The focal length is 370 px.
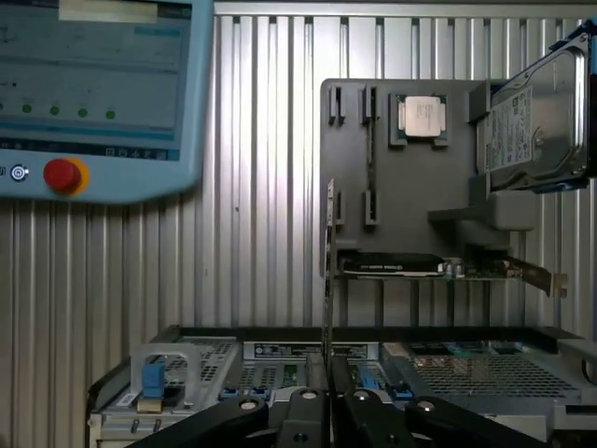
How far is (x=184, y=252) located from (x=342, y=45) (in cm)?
28.9

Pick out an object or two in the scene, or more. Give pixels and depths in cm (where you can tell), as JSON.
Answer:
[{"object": "processor chip", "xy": [420, 117], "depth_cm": 38.4}, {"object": "grey holder", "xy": [410, 187], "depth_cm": 39.7}, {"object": "teach pendant", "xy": [93, 93], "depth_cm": 37.1}, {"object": "ram", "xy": [328, 280]}, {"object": "silver hard drive", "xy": [536, 112], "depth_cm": 29.3}, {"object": "green expansion card", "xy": [438, 268], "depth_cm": 32.4}]

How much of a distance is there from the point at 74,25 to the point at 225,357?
1.206 ft

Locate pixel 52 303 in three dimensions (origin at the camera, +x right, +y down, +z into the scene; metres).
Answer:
(-0.268, 0.082, 0.397)

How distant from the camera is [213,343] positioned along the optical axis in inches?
14.79

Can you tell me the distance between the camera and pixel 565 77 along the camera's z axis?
26.2 cm

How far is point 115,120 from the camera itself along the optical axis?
14.54 inches

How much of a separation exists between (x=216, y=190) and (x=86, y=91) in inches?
6.45

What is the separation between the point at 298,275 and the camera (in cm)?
40.4

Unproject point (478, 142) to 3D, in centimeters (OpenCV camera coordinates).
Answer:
(19.1, -9.1, 38.6)

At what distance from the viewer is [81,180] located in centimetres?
36.0

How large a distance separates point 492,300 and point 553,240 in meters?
0.10

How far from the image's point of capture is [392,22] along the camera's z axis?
1.332 feet

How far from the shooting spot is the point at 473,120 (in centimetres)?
38.9

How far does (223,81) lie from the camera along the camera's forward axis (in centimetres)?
40.4

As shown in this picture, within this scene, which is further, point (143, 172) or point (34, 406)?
point (34, 406)

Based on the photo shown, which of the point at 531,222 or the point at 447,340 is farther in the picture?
the point at 447,340

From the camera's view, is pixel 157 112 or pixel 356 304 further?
pixel 356 304
